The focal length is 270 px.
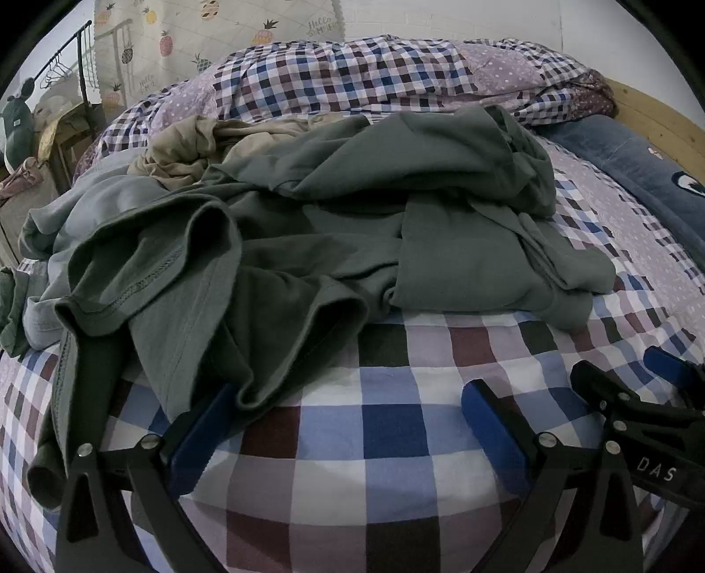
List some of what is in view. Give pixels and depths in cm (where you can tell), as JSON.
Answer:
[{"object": "checked bed sheet", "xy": [388, 423], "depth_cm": 9.7}, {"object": "light grey-blue garment", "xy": [102, 207]}, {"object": "crumpled dark green shirt", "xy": [335, 229], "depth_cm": 15.8}, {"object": "beige garment", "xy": [190, 150], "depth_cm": 25.6}, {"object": "rolled checked quilt", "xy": [375, 75], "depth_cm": 48.5}]

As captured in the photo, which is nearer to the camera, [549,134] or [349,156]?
[349,156]

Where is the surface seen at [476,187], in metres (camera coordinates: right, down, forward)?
(0.084, -0.077, 0.151)

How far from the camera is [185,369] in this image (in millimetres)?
84

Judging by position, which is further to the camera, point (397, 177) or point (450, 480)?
point (397, 177)

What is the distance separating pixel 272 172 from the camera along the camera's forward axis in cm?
16.7

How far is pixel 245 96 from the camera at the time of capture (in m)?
0.490

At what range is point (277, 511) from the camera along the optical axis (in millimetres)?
73

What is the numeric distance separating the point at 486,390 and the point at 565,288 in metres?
0.085

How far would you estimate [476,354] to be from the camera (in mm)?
117

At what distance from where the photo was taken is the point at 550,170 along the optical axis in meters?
0.149

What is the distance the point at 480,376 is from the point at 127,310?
16.4 cm

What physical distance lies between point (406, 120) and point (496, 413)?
0.173 m

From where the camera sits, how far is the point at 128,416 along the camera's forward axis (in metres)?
0.094

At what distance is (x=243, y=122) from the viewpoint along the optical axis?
0.932 ft

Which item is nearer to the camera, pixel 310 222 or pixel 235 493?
pixel 235 493

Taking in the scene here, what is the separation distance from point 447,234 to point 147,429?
7.32 inches

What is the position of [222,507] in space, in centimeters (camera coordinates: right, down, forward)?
(-4.6, 7.5, 7.2)
